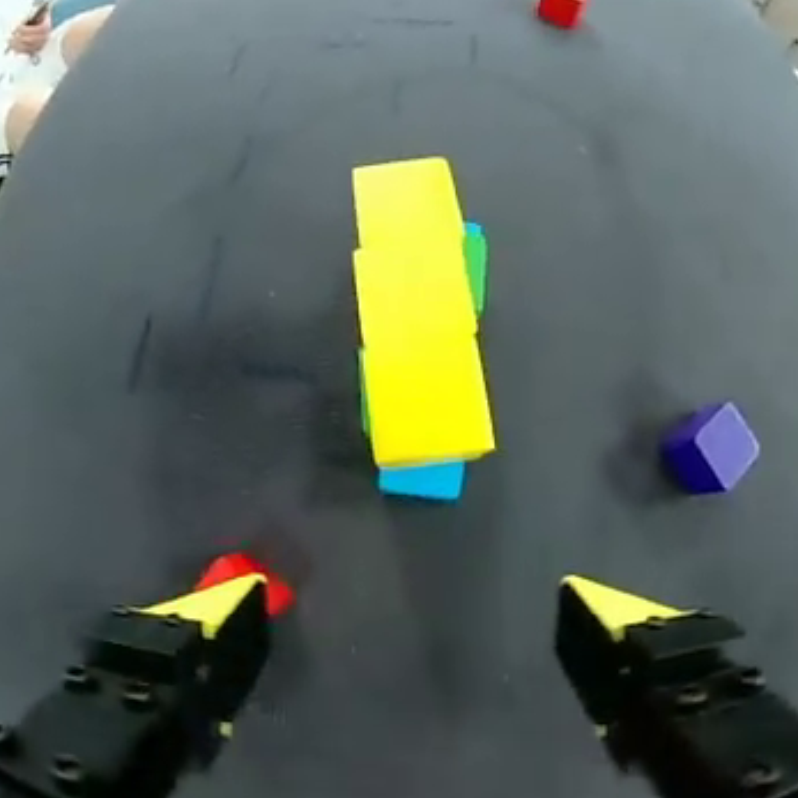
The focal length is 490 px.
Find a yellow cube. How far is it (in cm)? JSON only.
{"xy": [426, 382], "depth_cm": 12.5}
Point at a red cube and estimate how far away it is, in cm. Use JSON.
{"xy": [564, 1], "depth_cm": 25.0}
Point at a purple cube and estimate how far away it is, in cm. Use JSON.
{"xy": [714, 449], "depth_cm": 18.2}
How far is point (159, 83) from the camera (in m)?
0.259
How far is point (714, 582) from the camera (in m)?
0.199
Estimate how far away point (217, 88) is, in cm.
25.6
